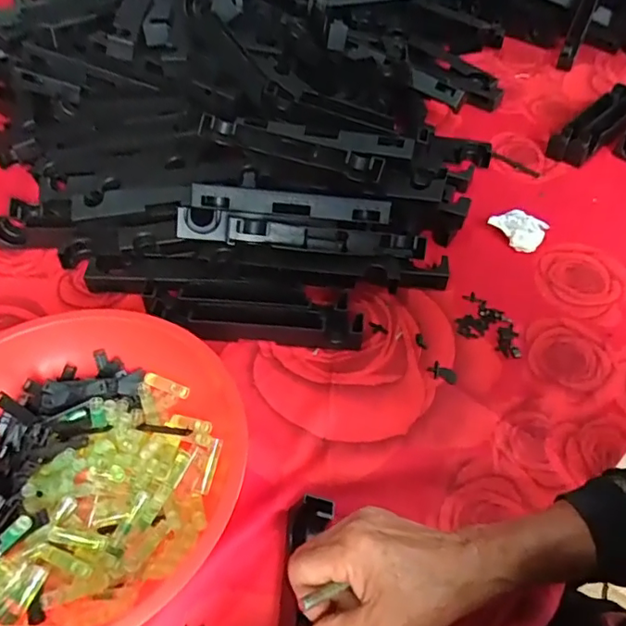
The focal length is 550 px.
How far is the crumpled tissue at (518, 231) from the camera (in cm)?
62.0
